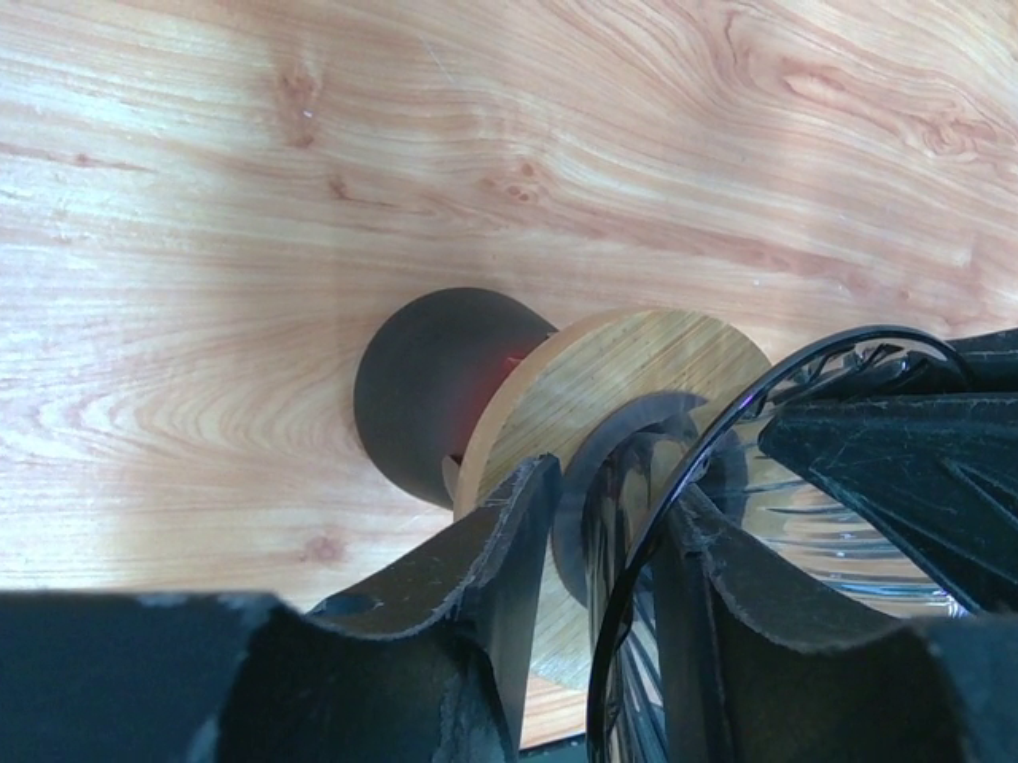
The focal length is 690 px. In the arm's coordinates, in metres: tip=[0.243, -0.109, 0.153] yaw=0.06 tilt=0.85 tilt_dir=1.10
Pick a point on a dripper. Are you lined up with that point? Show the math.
Dripper: at (629, 374)
Going straight down, the gripper lands at: (555, 447)
Gap right in the image ~ 0.016 m
Gap up in the image ~ 0.017 m
Image right, in the arm's axes = (cos(yaw), sin(yaw)) = (cos(0.06), sin(0.06)) = (0.998, 0.060)
Image up, in the arm's axes = (-sin(yaw), cos(yaw)) = (-0.060, 0.998)
Move = gap right * image right + gap up * image up = 0.016 * (0.998, 0.060) + 0.017 * (-0.060, 0.998) = (0.015, 0.018) m
Goal = tip + move = (0.243, -0.109) + (0.015, 0.018) = (0.258, -0.091) m
Length of the move = sqrt(0.015**2 + 0.018**2) = 0.023 m
Lined up (within 0.02 m)? 0.023 >= 0.02, so no
